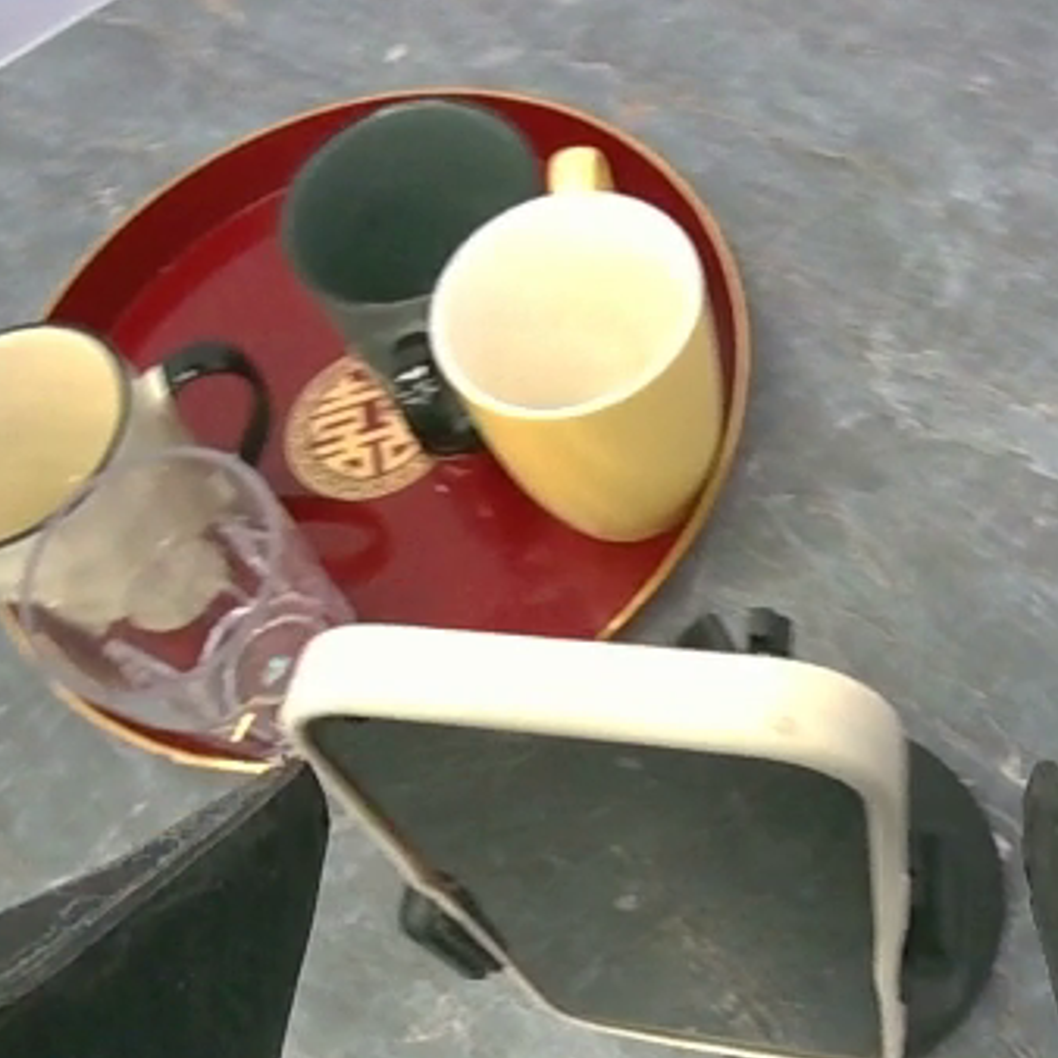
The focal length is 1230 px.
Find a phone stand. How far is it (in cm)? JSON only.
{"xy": [956, 862], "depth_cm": 37.1}
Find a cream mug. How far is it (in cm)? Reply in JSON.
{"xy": [17, 424], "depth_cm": 42.1}
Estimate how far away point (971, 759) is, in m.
0.394
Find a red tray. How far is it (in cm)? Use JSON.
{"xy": [433, 543], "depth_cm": 45.6}
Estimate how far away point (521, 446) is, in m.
0.368
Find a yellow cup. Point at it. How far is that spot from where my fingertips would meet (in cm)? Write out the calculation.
Where the fingertips would meet: pixel (673, 803), depth ≈ 14.9 cm
Yellow cup: pixel (574, 330), depth ≈ 36.7 cm
Ahead = object depth - fingertip depth = 36.7 - 14.9 = 21.8 cm
Right of the fingertips ≈ -3.3 cm
Down from the fingertips ≈ -11.1 cm
Straight-line distance = √(ahead² + right² + down²) = √(21.8² + (-3.3)² + (-11.1)²) = 24.7 cm
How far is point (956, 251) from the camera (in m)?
0.474
